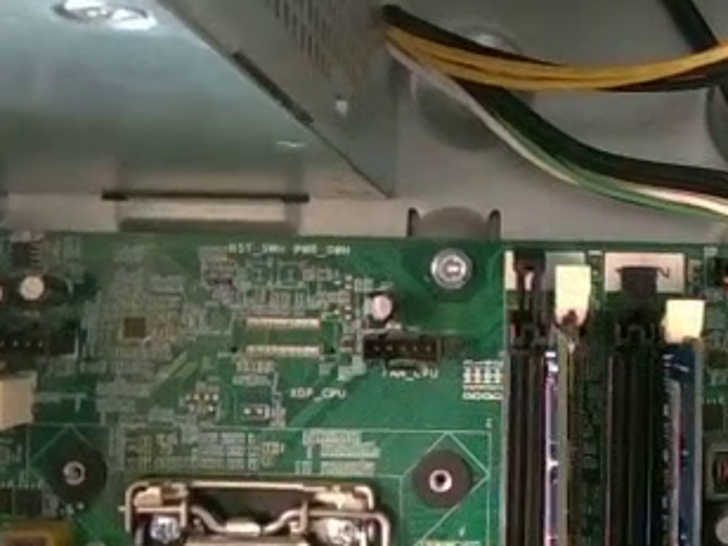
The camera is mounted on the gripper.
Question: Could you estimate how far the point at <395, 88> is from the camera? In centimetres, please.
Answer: Looks like 20.3 centimetres.

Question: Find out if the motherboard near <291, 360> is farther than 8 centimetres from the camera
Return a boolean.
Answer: True

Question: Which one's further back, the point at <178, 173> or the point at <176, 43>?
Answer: The point at <178, 173> lies farther out.

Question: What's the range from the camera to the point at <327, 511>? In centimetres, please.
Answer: It's about 19.1 centimetres away.

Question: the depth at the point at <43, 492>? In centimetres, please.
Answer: 20.2 centimetres from the camera.

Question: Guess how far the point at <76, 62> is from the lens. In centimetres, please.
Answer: 8.5 centimetres, roughly.

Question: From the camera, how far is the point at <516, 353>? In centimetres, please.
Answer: I'd say 18.6 centimetres.

